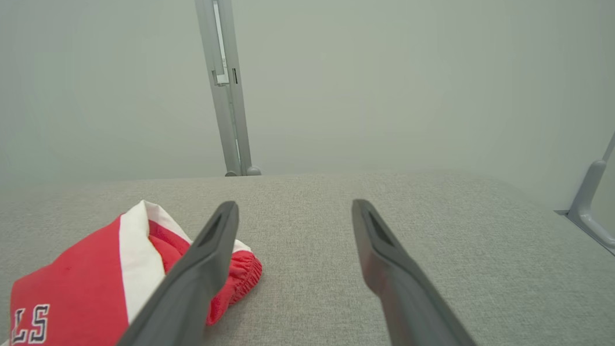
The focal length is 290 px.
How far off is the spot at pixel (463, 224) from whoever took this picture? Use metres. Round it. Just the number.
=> 0.34
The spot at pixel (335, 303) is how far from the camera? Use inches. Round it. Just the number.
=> 9
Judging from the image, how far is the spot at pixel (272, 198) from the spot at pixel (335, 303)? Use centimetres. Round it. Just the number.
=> 18
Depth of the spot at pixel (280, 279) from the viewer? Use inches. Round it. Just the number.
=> 10
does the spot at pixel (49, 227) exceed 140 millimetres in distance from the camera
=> Yes.
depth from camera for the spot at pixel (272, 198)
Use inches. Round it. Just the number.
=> 15
